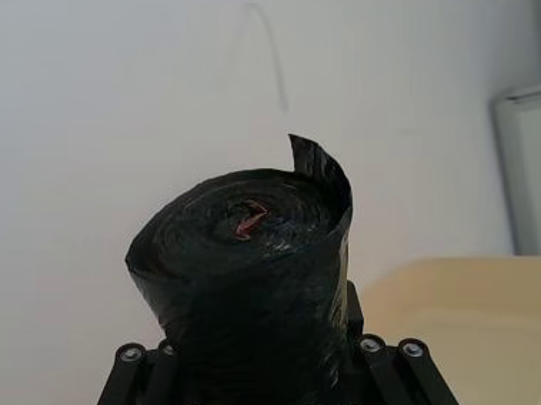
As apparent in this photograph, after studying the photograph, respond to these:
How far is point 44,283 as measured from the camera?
0.386 m

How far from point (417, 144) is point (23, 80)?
0.518 metres

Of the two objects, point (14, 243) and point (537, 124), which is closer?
point (14, 243)

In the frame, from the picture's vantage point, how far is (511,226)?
0.942 m

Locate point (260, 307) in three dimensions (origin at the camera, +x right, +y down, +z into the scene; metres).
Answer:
(-0.002, 0.023, 0.120)

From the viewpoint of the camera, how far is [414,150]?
2.460ft

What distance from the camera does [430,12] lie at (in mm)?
779

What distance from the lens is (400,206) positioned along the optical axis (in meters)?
0.725

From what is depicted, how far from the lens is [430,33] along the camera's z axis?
779mm

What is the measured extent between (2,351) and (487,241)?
0.736 meters

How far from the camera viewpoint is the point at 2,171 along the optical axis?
36.8cm

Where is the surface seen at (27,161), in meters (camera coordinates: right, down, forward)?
(-0.166, -0.028, 0.382)

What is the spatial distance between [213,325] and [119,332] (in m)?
0.327

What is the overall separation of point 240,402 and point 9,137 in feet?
0.997

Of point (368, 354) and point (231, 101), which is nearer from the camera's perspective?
point (368, 354)

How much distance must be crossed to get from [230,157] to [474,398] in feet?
1.167

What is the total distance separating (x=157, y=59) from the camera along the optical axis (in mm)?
467

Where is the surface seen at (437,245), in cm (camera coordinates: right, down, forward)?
(23.0, 6.1, 78.2)

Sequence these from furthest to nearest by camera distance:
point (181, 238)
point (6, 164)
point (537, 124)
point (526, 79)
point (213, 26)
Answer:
point (526, 79) > point (537, 124) > point (213, 26) > point (6, 164) > point (181, 238)

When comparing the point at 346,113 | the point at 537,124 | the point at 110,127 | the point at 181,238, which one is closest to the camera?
the point at 181,238

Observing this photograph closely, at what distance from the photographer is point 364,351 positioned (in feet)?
0.493

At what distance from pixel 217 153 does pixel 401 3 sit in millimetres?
365
